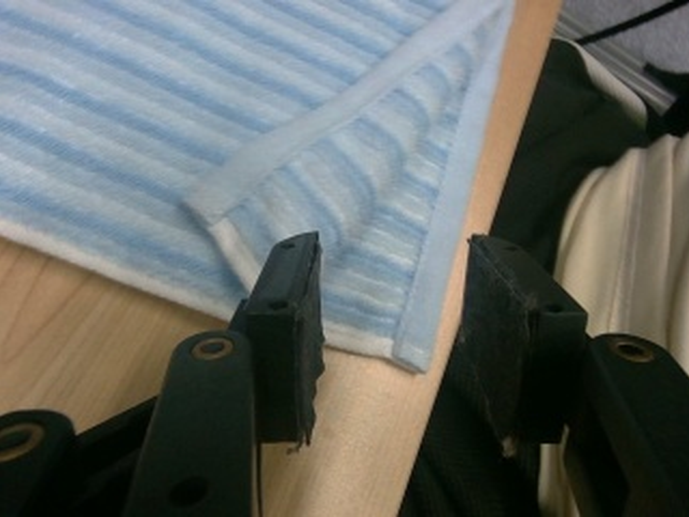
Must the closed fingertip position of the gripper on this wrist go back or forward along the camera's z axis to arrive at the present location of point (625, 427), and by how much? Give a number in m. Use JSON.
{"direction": "back", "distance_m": 0.055}

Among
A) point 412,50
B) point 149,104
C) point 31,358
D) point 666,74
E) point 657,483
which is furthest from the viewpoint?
point 666,74

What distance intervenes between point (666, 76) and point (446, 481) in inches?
58.86

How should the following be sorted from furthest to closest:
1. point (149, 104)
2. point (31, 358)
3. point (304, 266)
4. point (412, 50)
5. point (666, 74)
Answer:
point (666, 74) → point (412, 50) → point (149, 104) → point (31, 358) → point (304, 266)

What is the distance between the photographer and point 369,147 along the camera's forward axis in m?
0.185

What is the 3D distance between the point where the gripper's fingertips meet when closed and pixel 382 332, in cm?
5.5

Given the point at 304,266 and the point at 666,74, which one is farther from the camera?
the point at 666,74

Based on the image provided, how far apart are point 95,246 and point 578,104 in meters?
0.277

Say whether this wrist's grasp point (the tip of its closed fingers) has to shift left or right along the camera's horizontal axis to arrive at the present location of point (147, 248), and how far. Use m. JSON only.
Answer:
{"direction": "left", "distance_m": 0.076}

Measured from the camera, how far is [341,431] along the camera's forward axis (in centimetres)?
15.2

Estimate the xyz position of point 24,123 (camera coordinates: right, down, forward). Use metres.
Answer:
(-0.107, -0.045, 0.156)

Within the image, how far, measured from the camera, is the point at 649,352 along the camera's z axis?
7.0 centimetres

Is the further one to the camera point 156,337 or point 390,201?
point 390,201

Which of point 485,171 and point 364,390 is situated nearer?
point 364,390

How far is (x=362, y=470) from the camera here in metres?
0.151

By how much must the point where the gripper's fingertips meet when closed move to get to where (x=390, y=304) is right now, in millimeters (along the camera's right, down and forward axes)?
(6, 9, 56)

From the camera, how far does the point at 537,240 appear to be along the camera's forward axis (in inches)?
9.00

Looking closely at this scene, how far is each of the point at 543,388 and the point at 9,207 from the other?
0.160 metres

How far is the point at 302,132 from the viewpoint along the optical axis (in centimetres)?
18.0

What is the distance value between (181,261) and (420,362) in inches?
3.50

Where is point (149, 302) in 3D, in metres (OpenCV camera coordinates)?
(-0.062, 0.014, 0.150)

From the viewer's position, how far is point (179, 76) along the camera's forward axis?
0.175 metres

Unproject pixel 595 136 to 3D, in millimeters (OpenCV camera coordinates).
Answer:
(150, -72, 275)

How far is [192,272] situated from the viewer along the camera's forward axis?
0.156m

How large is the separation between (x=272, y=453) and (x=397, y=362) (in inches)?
2.00

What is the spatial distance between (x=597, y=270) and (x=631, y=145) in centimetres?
12.0

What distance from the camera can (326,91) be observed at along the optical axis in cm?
18.8
